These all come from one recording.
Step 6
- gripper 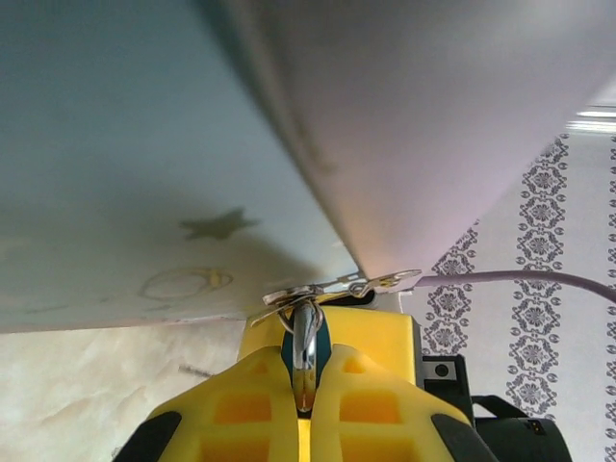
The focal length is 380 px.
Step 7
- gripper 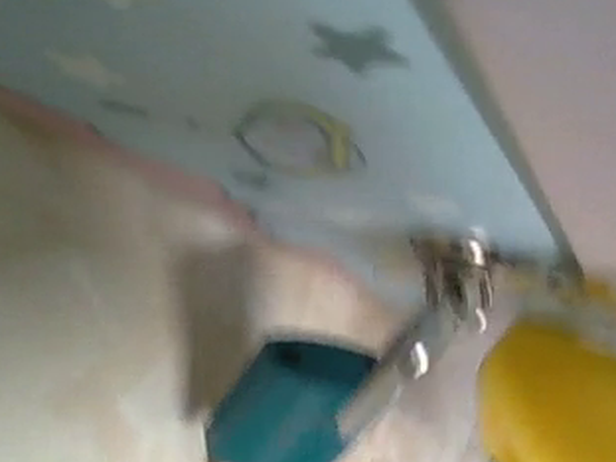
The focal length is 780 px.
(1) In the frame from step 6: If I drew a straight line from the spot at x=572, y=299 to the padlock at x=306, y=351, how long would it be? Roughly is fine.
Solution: 690 millimeters
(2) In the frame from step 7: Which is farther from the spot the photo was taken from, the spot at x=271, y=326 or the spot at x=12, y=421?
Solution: The spot at x=271, y=326
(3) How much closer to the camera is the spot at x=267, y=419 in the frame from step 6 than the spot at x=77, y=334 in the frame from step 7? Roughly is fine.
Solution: 39 millimeters
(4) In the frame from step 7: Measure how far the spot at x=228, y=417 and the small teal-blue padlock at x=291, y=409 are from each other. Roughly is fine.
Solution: 12 millimeters
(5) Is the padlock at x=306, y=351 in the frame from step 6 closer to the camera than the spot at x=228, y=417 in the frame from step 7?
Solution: Yes
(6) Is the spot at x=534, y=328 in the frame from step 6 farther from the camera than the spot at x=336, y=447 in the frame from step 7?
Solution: Yes
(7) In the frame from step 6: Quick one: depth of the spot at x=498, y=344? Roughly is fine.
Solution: 614 millimeters
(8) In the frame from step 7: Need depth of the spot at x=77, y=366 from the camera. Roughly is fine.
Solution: 105 millimeters
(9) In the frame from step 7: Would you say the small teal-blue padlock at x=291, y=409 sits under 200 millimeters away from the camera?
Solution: Yes
